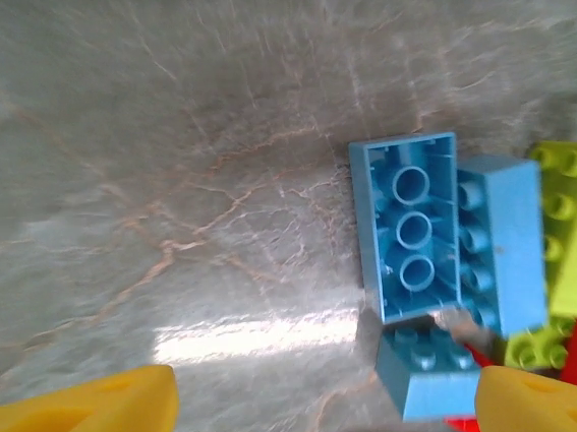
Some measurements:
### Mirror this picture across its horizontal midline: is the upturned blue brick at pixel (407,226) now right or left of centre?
right

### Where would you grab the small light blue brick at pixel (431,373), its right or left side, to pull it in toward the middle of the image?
left

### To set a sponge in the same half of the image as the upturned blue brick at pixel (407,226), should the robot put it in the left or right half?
right

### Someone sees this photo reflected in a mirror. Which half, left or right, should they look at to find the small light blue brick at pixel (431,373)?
left

